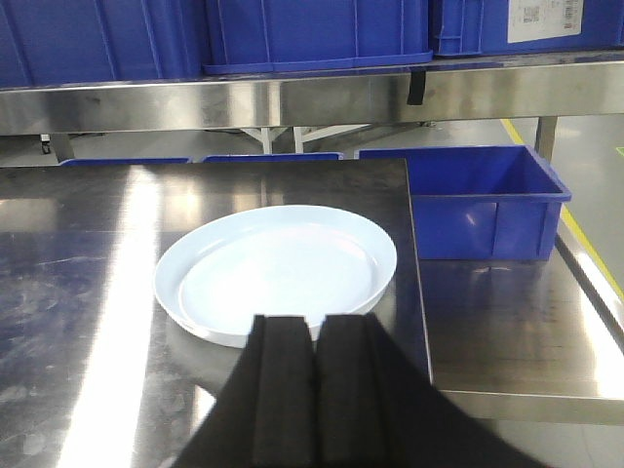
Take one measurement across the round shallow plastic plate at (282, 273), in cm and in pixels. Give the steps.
Physical size ~ 17.5 cm
Edge pixels: (155, 287), (396, 261)
Size in the image = sqrt((396 - 155)**2 + (287 - 261)**2) = 242 px
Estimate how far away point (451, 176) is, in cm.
105.8
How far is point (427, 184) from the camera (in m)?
1.10
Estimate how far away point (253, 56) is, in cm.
74.0
